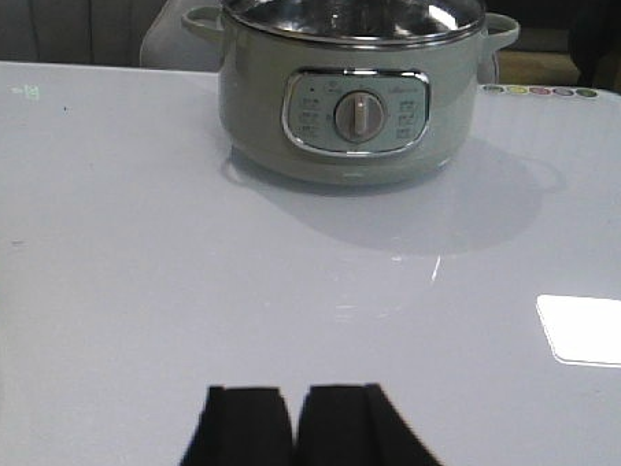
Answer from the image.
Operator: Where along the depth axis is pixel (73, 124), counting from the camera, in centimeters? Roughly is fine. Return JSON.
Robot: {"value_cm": 71}
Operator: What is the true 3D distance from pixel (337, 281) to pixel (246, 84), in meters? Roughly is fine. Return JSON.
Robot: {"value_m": 0.20}
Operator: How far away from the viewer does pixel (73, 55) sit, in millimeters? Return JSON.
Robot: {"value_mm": 1490}
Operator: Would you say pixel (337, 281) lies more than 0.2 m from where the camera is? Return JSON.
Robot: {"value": true}
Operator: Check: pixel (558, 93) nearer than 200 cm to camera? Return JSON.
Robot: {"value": true}
